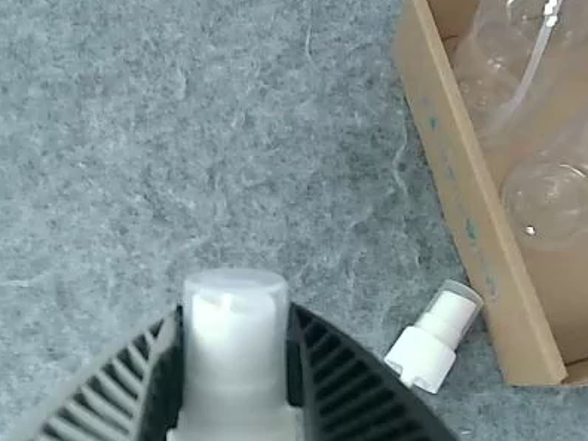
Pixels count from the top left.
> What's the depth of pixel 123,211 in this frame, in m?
0.285
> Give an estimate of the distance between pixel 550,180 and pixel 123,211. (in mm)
178
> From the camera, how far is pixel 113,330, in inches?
10.7
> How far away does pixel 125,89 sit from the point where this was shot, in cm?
29.9
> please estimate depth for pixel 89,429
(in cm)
9.7
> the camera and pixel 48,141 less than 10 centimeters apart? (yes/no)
no
